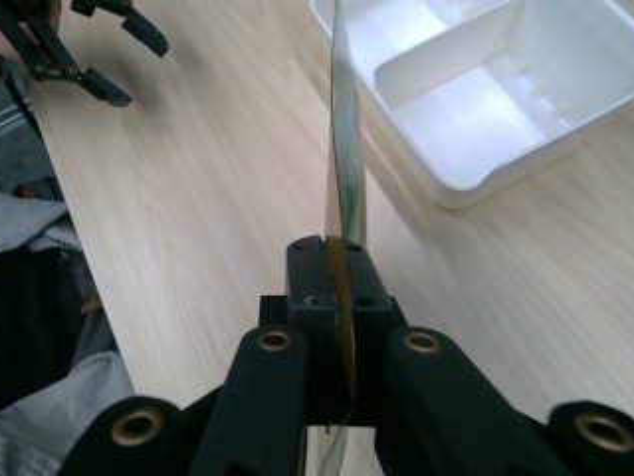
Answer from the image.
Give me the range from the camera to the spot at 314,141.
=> 0.377 m
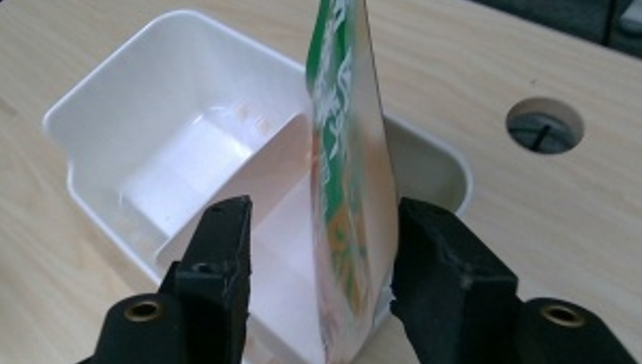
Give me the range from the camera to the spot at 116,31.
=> 0.447 m
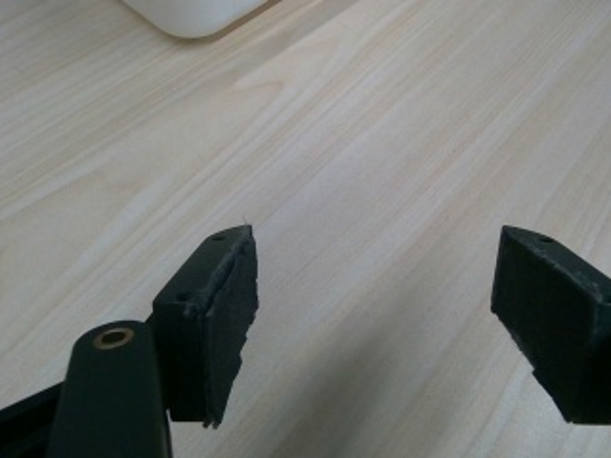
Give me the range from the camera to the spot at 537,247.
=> 0.083 m
